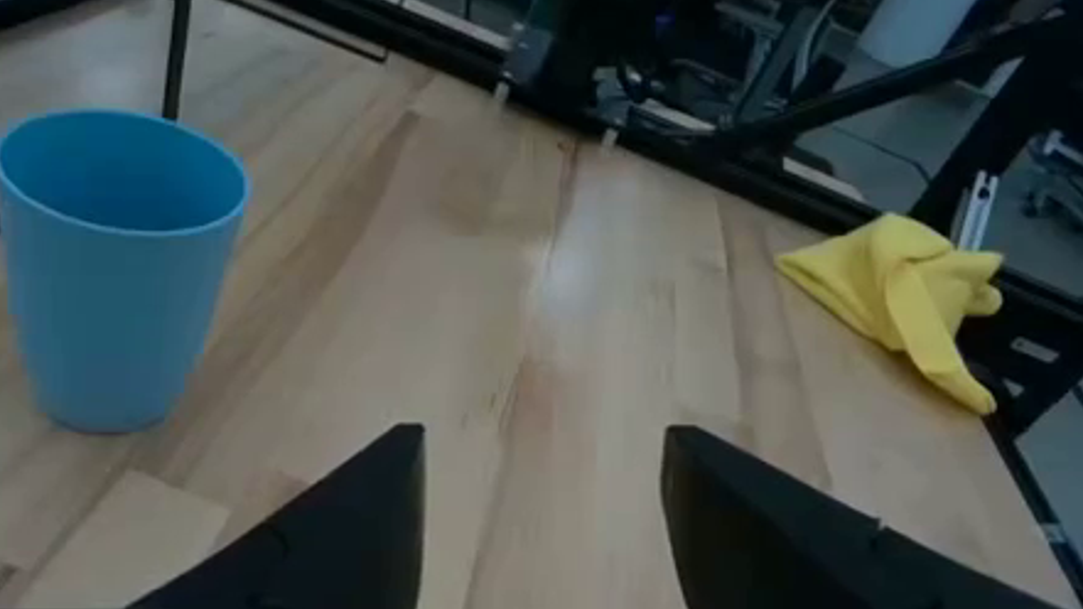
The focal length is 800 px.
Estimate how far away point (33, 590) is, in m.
0.249
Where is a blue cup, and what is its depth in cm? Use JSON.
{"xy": [126, 263], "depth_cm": 25.0}
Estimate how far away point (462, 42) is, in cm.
75.7
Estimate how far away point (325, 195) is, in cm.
49.5
